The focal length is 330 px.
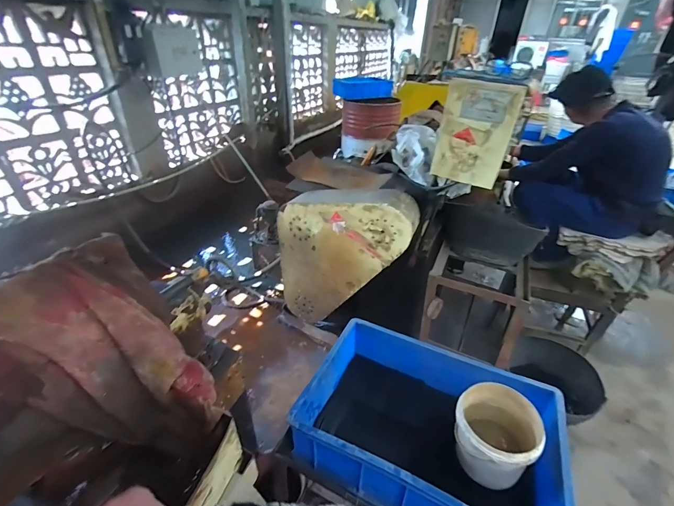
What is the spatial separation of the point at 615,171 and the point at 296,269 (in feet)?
4.798

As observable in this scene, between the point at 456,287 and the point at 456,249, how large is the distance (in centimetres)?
35.9

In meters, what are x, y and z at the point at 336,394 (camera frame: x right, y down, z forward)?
(0.000, 0.371, 0.876)

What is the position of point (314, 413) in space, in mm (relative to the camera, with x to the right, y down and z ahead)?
(-52, 375, 785)

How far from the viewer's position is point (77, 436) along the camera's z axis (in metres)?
0.555

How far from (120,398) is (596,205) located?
1835 mm

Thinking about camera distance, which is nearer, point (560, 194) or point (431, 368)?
point (431, 368)

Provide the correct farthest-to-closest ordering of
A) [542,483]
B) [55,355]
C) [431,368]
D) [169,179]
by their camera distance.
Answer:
1. [169,179]
2. [431,368]
3. [542,483]
4. [55,355]

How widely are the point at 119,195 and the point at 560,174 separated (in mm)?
2633

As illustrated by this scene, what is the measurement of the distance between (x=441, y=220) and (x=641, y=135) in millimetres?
822

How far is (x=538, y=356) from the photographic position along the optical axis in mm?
1648

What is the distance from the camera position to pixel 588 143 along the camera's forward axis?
1.397 m

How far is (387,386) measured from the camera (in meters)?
0.906

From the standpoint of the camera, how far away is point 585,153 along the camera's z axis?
1.418m

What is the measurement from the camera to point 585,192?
1.473 metres

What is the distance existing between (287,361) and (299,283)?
0.456m

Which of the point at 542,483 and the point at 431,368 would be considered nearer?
the point at 542,483

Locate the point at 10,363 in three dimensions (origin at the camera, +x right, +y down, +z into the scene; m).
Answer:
(-0.464, 0.157, 0.478)

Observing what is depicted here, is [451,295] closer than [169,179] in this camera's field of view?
Yes

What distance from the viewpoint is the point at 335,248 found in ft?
4.767

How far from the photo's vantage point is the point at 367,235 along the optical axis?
1.293 meters

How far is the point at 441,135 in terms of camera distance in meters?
1.037

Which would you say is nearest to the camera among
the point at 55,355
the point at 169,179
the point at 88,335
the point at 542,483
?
the point at 55,355
